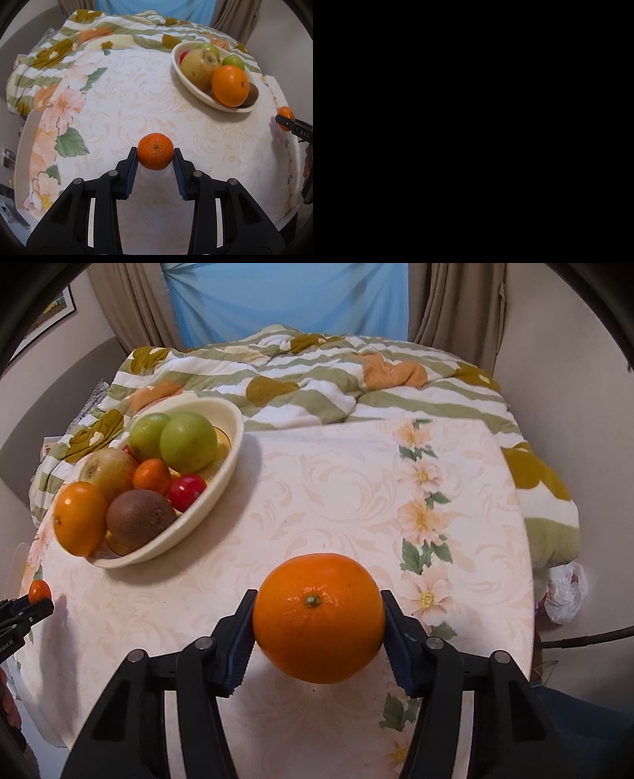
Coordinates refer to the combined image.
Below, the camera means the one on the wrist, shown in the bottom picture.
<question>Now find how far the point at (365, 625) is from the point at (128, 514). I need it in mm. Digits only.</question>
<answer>155</answer>
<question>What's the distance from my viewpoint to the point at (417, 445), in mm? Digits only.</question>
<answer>202</answer>
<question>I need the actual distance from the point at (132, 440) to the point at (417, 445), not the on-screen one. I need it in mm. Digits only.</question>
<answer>281</answer>
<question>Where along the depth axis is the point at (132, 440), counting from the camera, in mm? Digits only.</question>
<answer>182</answer>
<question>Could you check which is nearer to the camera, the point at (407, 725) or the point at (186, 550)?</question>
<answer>point at (407, 725)</answer>
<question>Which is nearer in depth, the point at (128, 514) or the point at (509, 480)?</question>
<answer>point at (128, 514)</answer>
